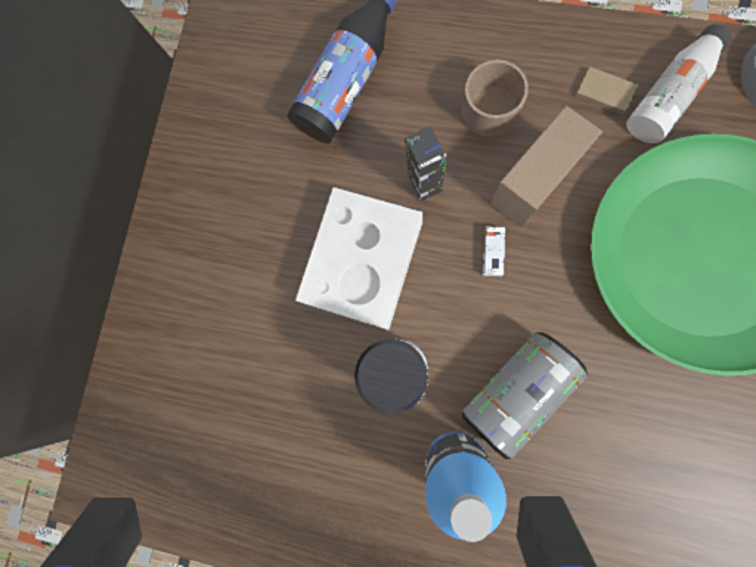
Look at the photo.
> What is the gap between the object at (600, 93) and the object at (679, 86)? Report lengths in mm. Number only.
9
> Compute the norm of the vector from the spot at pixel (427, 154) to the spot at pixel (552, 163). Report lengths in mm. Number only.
129
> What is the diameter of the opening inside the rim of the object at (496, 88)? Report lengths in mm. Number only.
62
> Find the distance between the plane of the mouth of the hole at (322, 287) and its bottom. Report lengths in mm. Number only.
4
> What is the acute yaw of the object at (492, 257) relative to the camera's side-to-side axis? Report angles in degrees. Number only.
86
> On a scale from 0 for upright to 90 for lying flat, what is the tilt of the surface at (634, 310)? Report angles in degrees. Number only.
61
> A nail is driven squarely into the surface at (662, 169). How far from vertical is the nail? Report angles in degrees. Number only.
31
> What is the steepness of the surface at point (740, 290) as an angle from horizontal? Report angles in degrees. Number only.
0
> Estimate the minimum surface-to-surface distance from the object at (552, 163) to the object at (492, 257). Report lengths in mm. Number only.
16
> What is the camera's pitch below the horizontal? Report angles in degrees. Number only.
81
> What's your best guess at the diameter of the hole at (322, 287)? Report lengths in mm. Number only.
14
